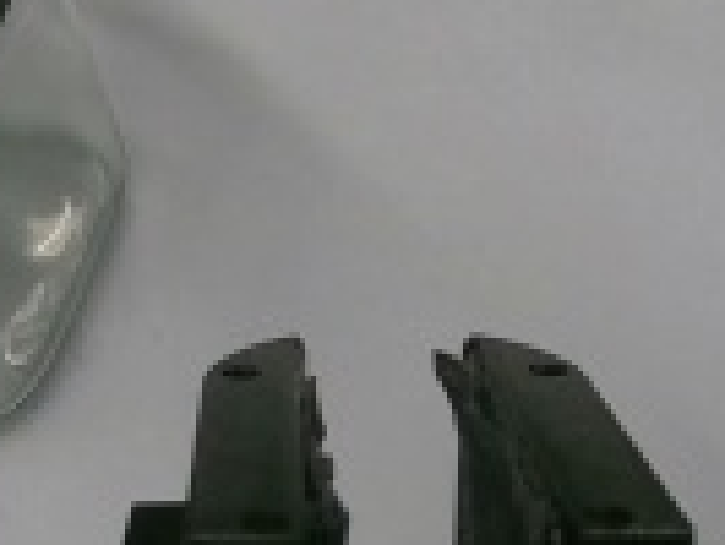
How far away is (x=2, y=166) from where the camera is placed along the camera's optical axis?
0.678 ft

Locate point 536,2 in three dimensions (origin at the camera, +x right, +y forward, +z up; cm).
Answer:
(3.6, 25.8, 5.7)

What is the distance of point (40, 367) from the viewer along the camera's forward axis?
0.711 ft

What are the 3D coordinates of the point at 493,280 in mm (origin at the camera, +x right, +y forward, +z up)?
(24, 223, -2)

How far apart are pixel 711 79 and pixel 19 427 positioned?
0.15 metres

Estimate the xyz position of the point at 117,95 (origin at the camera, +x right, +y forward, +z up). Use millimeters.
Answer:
(-52, 251, 37)

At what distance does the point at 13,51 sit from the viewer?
19.2 centimetres

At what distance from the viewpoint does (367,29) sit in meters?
0.26

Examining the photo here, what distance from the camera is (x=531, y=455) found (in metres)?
0.09

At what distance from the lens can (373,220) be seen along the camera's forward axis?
9.09 inches

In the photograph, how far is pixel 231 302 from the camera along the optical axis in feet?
0.73

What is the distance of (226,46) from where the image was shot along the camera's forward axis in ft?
0.84

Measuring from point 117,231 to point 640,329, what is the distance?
101 mm

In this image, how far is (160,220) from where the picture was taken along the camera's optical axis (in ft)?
0.77
